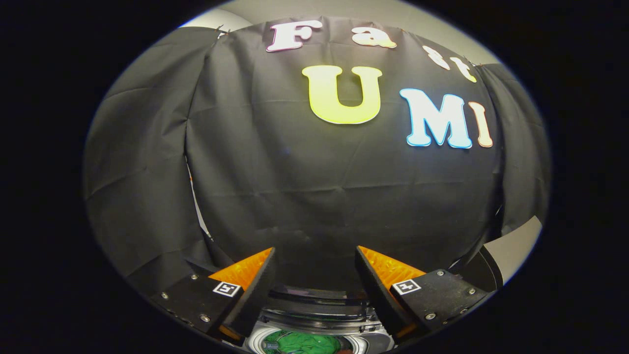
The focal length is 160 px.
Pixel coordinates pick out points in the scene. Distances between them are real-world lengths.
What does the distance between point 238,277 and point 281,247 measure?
0.597 m

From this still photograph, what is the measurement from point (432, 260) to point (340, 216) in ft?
2.213

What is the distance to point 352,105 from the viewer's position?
553mm

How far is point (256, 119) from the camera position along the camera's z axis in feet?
1.727

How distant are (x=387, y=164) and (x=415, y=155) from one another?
0.446 ft

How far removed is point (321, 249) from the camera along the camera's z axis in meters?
0.649

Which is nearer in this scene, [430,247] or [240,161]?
[240,161]

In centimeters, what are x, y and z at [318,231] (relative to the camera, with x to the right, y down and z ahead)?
(-0.2, 22.5, 63.6)

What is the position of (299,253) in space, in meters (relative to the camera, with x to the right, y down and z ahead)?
(-0.086, 0.352, 0.639)

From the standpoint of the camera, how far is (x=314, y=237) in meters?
0.637

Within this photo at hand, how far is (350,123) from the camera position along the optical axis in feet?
1.870

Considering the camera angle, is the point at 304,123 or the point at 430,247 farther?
the point at 430,247

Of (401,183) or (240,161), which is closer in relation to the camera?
(240,161)

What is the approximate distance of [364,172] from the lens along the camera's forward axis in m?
0.599

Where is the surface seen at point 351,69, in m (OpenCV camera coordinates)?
(0.136, -0.557, 0.504)

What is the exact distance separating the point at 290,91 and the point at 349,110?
0.815 ft

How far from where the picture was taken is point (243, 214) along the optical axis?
56.9 centimetres

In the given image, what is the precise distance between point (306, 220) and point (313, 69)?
718 millimetres

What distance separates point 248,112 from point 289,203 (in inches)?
16.99

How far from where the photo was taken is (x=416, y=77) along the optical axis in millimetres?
467

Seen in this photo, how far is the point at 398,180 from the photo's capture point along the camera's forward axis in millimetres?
597
